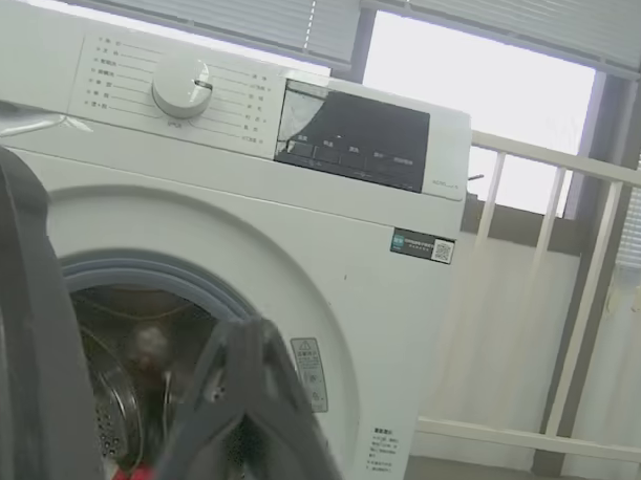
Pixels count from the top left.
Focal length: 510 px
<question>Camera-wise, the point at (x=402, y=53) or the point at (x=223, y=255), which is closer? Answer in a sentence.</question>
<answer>Out of the point at (x=402, y=53) and the point at (x=223, y=255), closest to the camera is the point at (x=223, y=255).</answer>
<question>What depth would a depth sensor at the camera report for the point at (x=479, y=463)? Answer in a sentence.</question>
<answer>In camera coordinates, the point at (x=479, y=463) has a depth of 1.74 m.</answer>
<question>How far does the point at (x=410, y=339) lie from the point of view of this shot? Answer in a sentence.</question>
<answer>The distance between the lens and the point at (x=410, y=339) is 0.53 m.</answer>
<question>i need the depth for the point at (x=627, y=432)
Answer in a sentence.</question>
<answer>The distance from the camera to the point at (x=627, y=432) is 1.73 m.</answer>
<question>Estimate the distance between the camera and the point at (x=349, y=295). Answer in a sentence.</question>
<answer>Looking through the camera, the point at (x=349, y=295) is about 0.51 m away.</answer>
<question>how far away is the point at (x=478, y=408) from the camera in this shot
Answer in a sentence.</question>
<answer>From where the picture was taken, the point at (x=478, y=408) is about 1.67 m away.</answer>
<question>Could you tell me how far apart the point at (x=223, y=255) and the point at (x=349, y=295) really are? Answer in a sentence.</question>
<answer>The estimated distance from the point at (x=349, y=295) to the point at (x=223, y=255) is 0.13 m.</answer>
